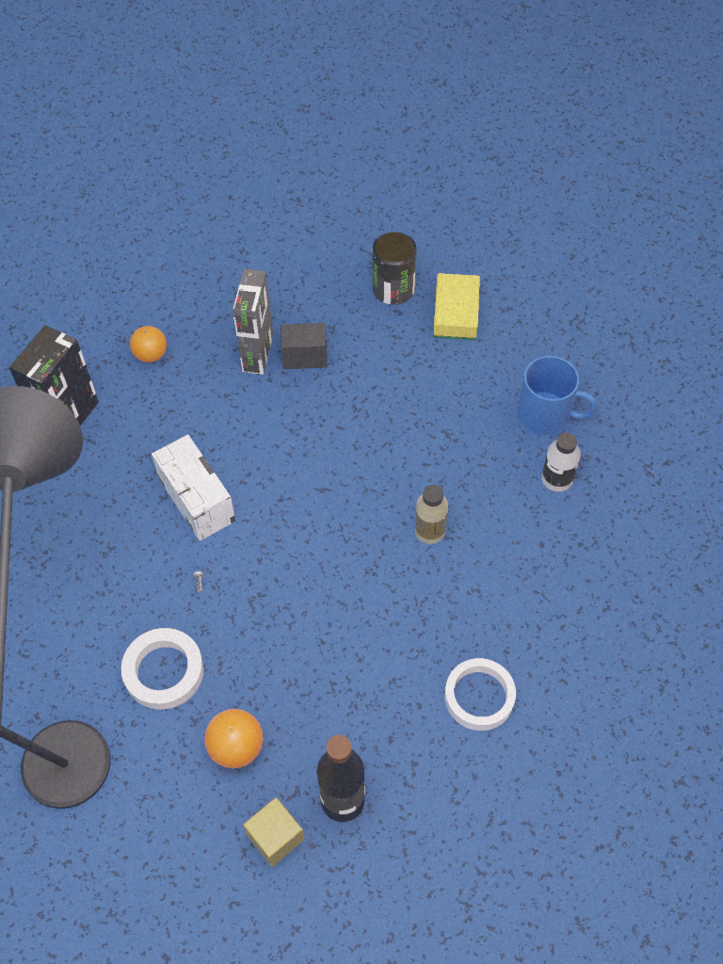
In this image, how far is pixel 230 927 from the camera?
1539 millimetres

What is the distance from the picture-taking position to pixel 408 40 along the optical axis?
2403mm

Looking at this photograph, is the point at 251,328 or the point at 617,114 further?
the point at 617,114

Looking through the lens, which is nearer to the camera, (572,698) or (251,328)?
(572,698)

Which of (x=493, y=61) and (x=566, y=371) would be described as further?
(x=493, y=61)

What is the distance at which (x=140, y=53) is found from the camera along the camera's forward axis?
7.843ft

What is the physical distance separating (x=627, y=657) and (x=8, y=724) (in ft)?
2.926

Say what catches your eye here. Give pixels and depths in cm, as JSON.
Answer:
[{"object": "bottle", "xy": [431, 515], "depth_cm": 174.8}, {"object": "cube", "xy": [274, 831], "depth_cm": 154.5}]

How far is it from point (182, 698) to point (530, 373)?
74.1 centimetres

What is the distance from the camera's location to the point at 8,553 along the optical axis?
1375mm

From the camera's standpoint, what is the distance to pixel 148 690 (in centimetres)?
167.9

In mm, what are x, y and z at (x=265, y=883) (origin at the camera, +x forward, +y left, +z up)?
(1567, 127, -531)

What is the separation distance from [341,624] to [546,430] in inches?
18.33

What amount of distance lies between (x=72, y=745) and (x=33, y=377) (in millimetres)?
544

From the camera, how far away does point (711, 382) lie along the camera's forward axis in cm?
197.0

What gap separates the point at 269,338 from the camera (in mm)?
1997

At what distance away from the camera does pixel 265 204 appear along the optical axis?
2179 mm

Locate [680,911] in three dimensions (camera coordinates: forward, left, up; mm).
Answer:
(1545, -415, -560)
